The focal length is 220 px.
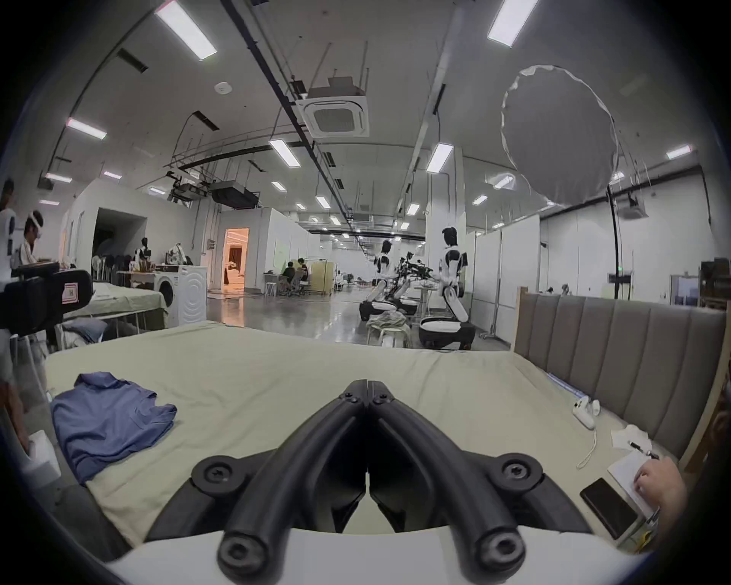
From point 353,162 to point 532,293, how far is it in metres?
7.821

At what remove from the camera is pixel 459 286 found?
8.693ft

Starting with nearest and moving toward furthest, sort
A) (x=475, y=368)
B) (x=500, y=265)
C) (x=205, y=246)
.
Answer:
(x=475, y=368)
(x=500, y=265)
(x=205, y=246)

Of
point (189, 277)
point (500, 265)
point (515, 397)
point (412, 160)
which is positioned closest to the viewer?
point (515, 397)

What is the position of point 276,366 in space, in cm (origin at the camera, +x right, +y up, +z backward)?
(-32.3, -27.1, -71.8)

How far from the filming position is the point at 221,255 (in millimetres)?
6862

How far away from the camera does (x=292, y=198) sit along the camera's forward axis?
8.304 m

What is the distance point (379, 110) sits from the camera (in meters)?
4.317

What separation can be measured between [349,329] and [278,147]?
3933 millimetres

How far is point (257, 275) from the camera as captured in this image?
702.5 cm

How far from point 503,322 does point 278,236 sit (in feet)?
24.969

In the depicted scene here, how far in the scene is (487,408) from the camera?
0.506m

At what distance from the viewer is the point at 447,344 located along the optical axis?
2.425 meters

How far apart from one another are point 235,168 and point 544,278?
1423.8 centimetres

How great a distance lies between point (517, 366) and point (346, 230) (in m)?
8.282

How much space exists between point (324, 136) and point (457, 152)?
479.4 centimetres

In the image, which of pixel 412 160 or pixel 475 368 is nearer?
pixel 475 368

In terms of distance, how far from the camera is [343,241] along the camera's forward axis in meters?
8.324

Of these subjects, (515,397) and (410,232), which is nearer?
(515,397)

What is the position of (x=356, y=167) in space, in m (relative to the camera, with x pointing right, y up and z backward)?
(-0.321, 4.651, -7.196)

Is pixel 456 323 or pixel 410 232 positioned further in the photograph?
pixel 410 232

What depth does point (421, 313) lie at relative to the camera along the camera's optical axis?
496.9cm

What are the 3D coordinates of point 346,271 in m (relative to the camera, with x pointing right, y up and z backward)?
(-0.725, 0.815, -8.252)
